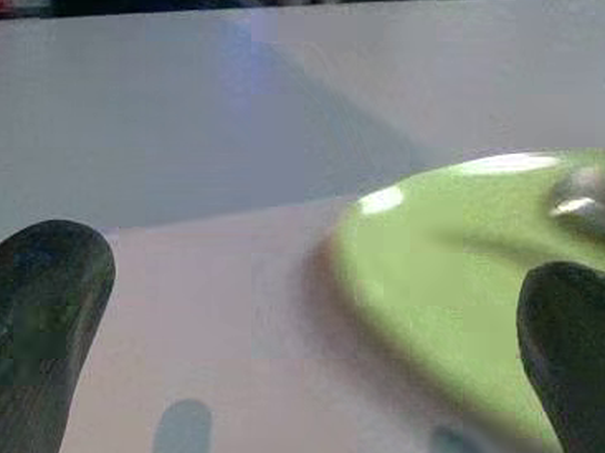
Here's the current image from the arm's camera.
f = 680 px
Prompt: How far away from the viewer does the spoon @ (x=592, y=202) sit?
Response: ~0.326 m

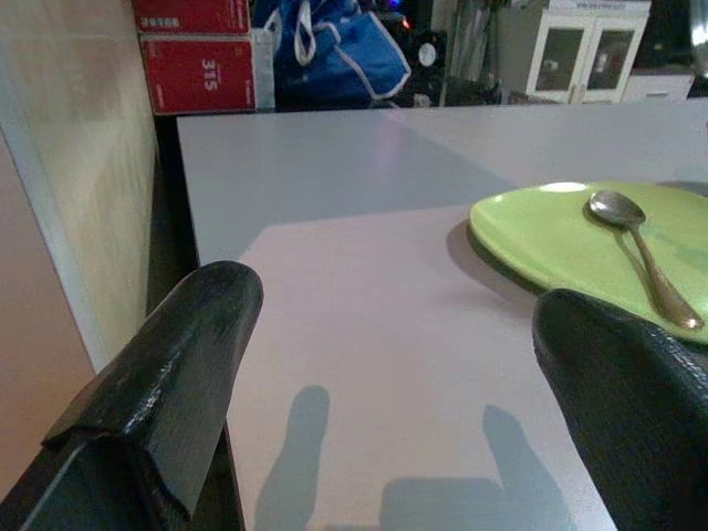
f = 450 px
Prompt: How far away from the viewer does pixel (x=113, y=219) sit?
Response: ~0.241 m

